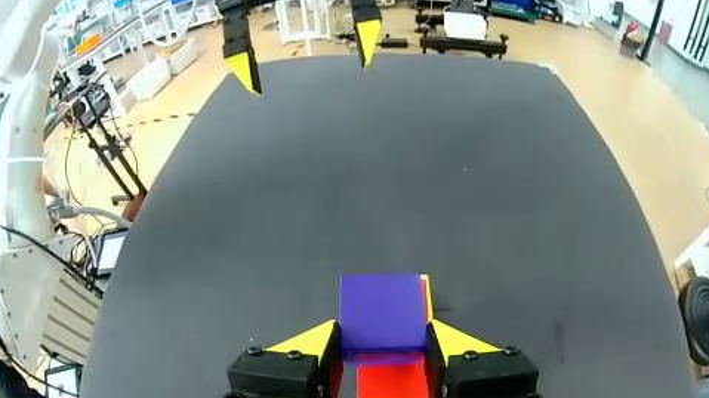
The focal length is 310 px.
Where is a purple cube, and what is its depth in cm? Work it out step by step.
Pixel: (382, 311)
Edge pixels: (339, 316), (425, 313)
Apparent size = √((425 - 339)² + (316 - 313)²) = 86 px
Actual size ≈ 2.9 cm
Distance from the camera = focal length × actual size / apparent size = 310 × 2.9 / 86 = 10.5 cm
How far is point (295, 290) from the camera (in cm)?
26.7
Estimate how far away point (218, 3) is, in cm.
19.0
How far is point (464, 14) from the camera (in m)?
1.913
